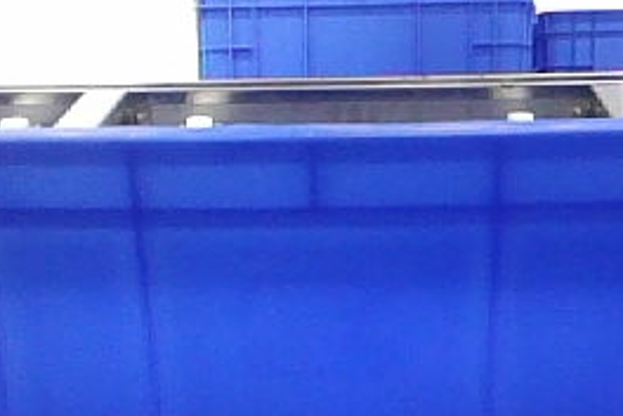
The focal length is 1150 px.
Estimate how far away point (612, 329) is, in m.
0.45
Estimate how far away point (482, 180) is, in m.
0.42
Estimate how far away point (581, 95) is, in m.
1.02
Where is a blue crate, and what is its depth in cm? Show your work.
Position in the image: (454, 24)
Edges: (200, 32), (532, 23)
Size in the image = √((532 - 200)² + (32 - 23)²) = 332 px
Real size ≈ 38.6 cm
Distance = focal length · real size / size in the image = 1150 · 38.6 / 332 = 133.7 cm
